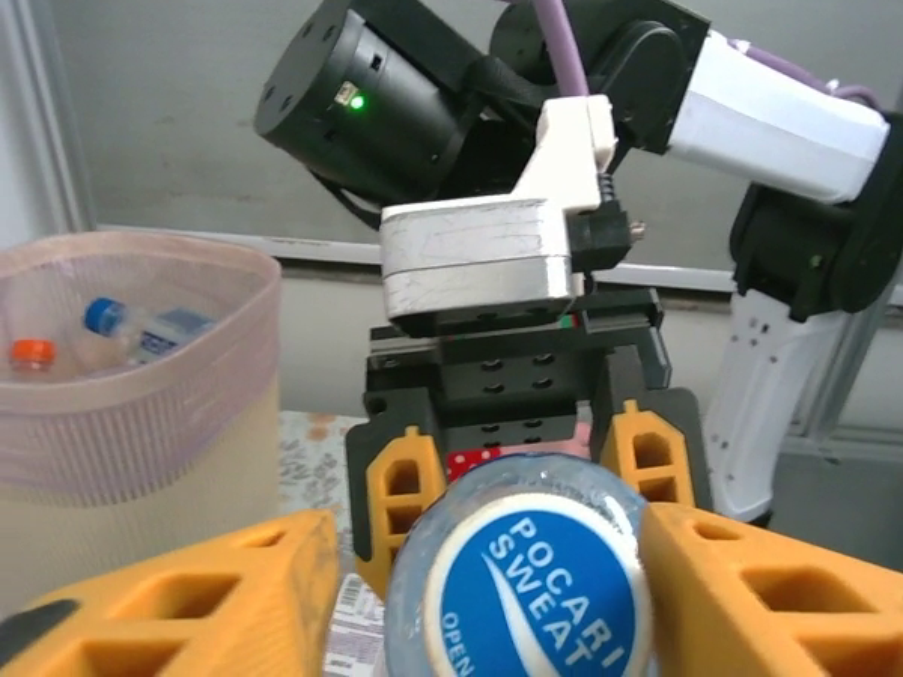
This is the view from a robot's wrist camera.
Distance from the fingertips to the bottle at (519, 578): 1.0 cm.
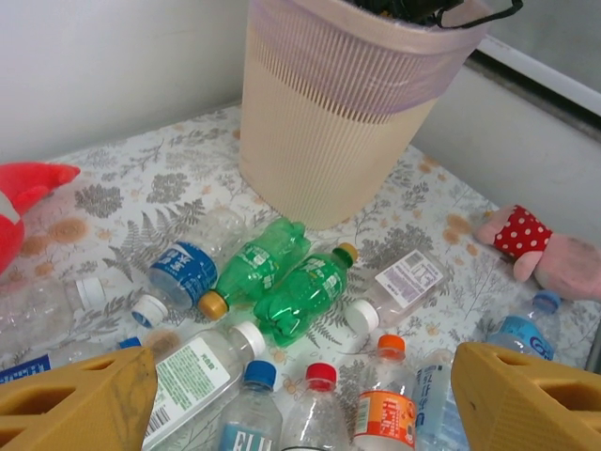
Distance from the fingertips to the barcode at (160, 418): 27.8 cm.
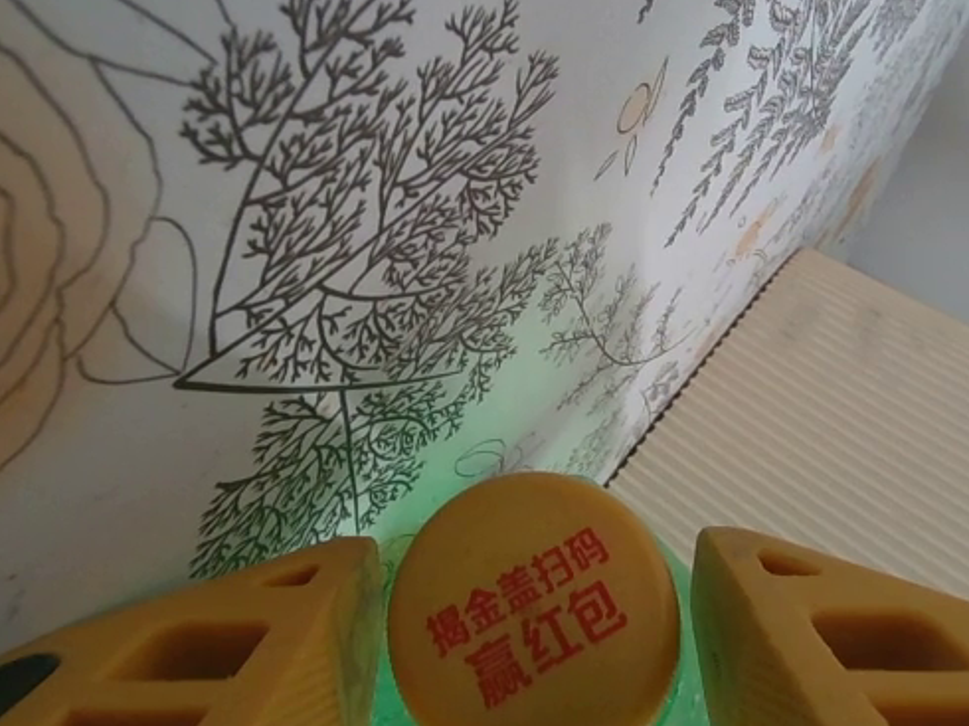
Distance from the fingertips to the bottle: 1.0 cm.
